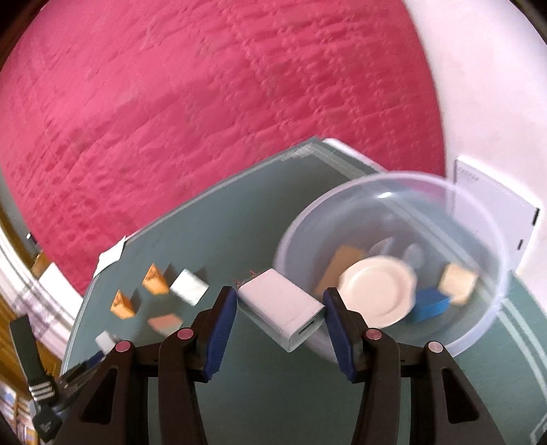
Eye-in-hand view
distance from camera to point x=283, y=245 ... 22.5 centimetres
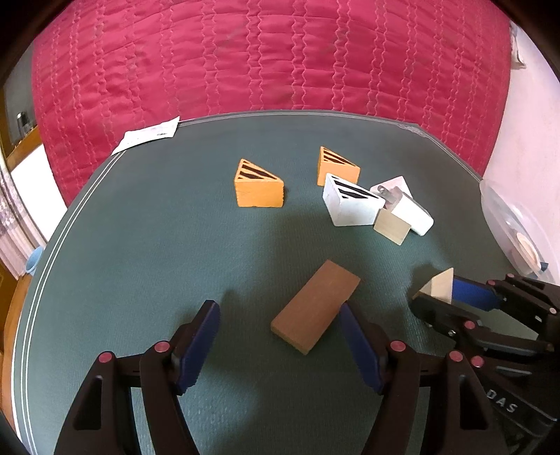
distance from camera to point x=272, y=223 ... 18.3 centimetres
